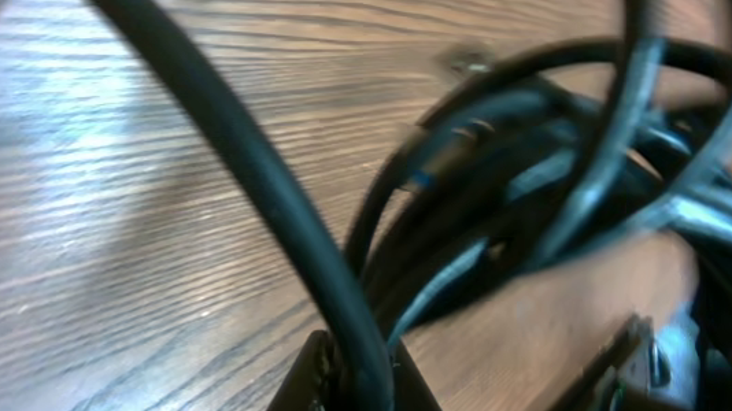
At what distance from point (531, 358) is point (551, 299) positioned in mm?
55

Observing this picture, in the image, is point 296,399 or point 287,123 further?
point 287,123

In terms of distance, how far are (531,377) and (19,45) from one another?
391 millimetres

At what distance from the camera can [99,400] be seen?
165mm

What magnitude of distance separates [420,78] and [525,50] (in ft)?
0.421

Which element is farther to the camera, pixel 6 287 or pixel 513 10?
pixel 513 10

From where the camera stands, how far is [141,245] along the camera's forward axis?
0.172 metres

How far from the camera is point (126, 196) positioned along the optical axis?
0.168 m

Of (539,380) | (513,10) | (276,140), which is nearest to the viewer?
(276,140)

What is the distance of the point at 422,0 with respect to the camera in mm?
268

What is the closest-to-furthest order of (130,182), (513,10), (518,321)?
(130,182) → (513,10) → (518,321)

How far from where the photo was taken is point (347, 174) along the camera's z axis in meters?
0.237

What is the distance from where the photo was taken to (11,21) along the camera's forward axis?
0.468 ft

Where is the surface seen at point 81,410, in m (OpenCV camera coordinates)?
(-0.103, 0.075, 0.161)

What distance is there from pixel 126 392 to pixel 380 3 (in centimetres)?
22.3

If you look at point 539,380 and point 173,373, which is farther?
point 539,380

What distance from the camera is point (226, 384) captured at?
0.197 metres

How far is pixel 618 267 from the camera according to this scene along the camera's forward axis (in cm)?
48.6

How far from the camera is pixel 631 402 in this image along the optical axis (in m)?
0.387

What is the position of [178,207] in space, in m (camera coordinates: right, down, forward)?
(-0.076, 0.001, 0.180)

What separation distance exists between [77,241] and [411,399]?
0.144 metres

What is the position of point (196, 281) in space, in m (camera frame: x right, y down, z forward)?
(-0.071, 0.032, 0.187)

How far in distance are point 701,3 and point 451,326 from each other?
0.694m
